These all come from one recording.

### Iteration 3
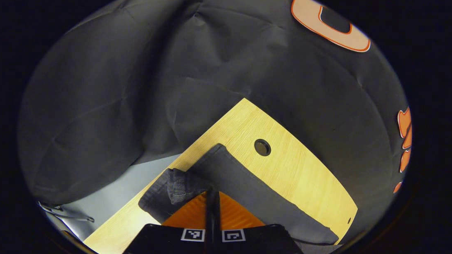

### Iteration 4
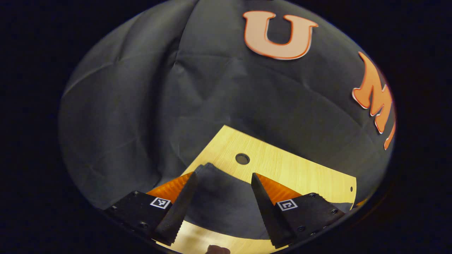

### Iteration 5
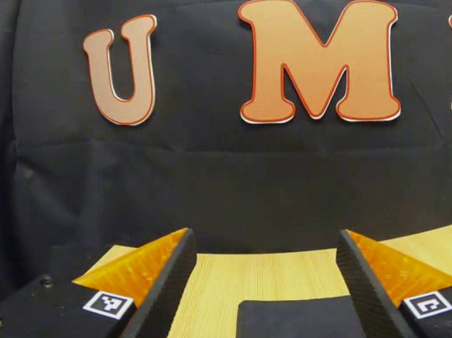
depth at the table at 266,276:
57 cm.
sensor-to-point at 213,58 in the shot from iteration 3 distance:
46 cm.
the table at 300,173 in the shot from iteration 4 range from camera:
38 cm.
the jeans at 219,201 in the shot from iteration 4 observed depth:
27 cm.
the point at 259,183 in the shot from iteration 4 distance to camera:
12 cm.
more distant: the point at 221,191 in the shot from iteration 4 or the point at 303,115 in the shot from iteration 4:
The point at 303,115 in the shot from iteration 4.
